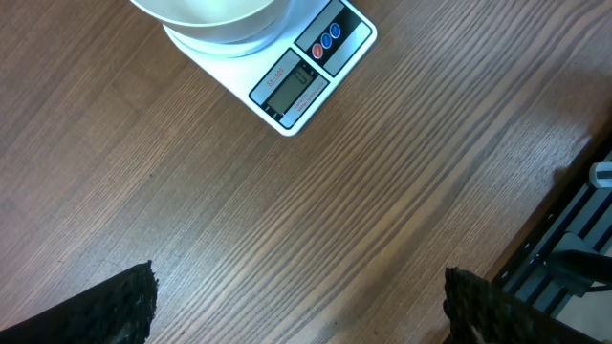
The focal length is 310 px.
Q1. How far must the jaws travel forward to reach the level of the small white digital scale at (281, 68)?
A1. 26 centimeters

Q2. Based on this wrist cam shot, is the small white digital scale left of where the TCP is now?
A2. Yep

Q3. How much more forward travel do the fingers need to be level with the blue MODE button at (335, 29)?
A3. 28 centimeters

